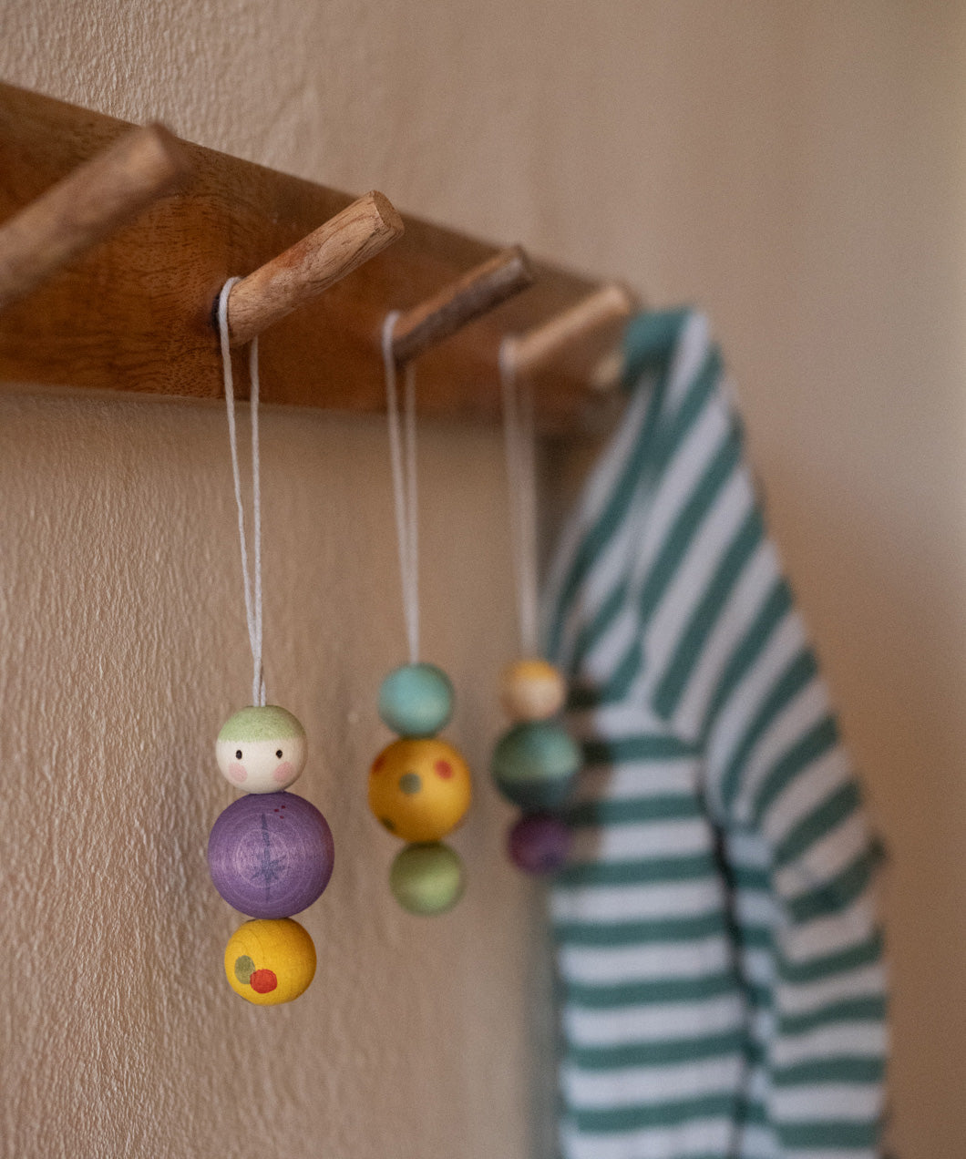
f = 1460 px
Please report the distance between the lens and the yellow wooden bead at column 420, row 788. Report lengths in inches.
Roughly 15.9 in from the viewpoint.
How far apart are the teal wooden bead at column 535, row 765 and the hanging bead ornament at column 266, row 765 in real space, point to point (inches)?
Just about 5.1 in.
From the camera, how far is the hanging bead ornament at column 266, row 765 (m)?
The camera is 0.351 m from the hanging bead ornament at column 266, row 765.
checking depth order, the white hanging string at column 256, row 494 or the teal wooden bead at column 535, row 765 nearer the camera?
The white hanging string is closer to the camera.
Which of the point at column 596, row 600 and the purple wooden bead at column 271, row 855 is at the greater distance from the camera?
The point at column 596, row 600 is further away.
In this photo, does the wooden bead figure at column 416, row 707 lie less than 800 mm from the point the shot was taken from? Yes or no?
Yes.
